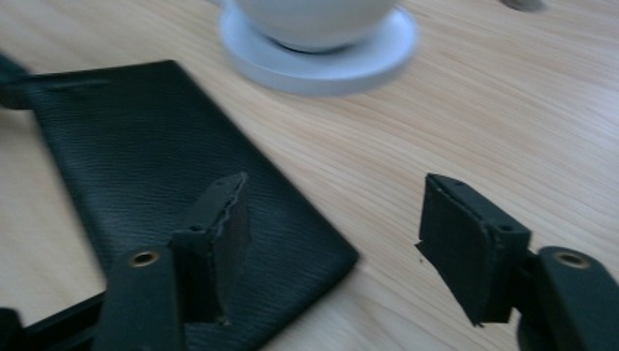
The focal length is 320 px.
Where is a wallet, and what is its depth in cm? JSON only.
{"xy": [142, 139], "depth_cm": 17.7}
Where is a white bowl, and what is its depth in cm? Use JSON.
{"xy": [314, 25], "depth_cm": 20.1}
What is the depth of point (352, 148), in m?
0.203
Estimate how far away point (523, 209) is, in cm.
18.0
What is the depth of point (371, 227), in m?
0.170
